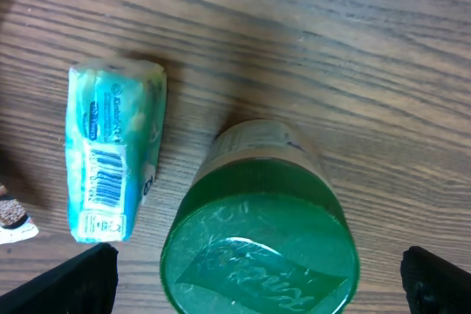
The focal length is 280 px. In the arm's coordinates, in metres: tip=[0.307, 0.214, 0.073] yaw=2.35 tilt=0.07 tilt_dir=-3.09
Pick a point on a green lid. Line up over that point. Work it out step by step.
Green lid: pixel (256, 253)
Going straight down, the gripper lands at: (266, 259)
Gap right in the picture ≈ -0.003 m
Gap up in the picture ≈ 0.007 m
Picture right, in the arm's axes = (cos(yaw), sin(yaw)) = (cos(2.35), sin(2.35)) = (-0.703, 0.711)
Picture up, in the arm's axes = (-sin(yaw), cos(yaw)) = (-0.711, -0.703)
Move = gap right × picture right + gap up × picture up = -0.003 × (-0.703, 0.711) + 0.007 × (-0.711, -0.703) = (-0.003, -0.007) m
Goal = tip + move = (0.307, 0.214) + (-0.003, -0.007) = (0.304, 0.207) m
Length of the move = √((-0.003)² + (-0.007)²) = 0.008 m
Lined up before the move (within 0.02 m)? 0.008 < 0.02, so yes
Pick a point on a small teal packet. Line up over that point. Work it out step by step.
Small teal packet: pixel (107, 174)
Going straight down, the gripper lands at: (266, 259)
Gap right in the picture ≈ -0.064 m
Gap up in the picture ≈ 0.017 m
Picture right, in the arm's axes = (cos(yaw), sin(yaw)) = (cos(2.35), sin(2.35)) = (-0.703, 0.711)
Picture up, in the arm's axes = (-sin(yaw), cos(yaw)) = (-0.711, -0.703)
Move = gap right × picture right + gap up × picture up = -0.064 × (-0.703, 0.711) + 0.017 × (-0.711, -0.703) = (0.033, -0.057) m
Goal = tip + move = (0.307, 0.214) + (0.033, -0.057) = (0.340, 0.157) m
Length of the move = √(0.033² + (-0.057)²) = 0.066 m
Lined up before the move (within 0.02 m)? 0.066 ≥ 0.02, so no
